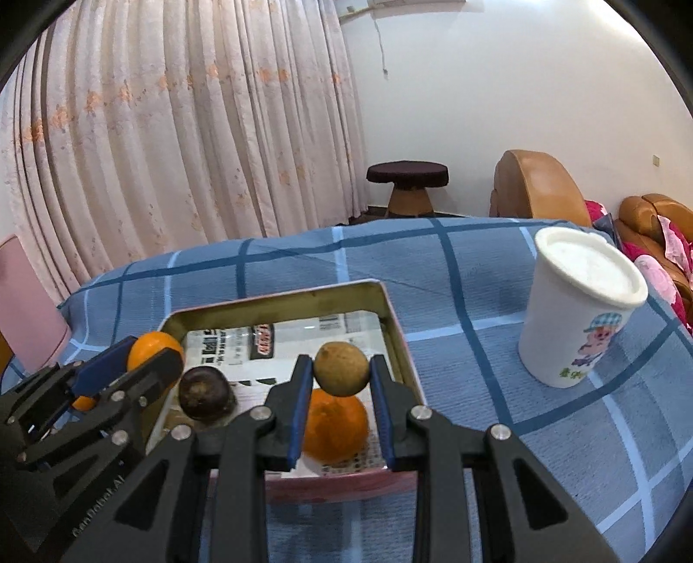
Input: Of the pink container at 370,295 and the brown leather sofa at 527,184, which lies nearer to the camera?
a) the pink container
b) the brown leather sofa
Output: a) the pink container
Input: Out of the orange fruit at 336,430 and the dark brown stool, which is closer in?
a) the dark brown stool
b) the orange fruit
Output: b) the orange fruit
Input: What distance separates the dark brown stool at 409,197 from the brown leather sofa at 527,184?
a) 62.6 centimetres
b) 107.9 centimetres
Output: b) 107.9 centimetres
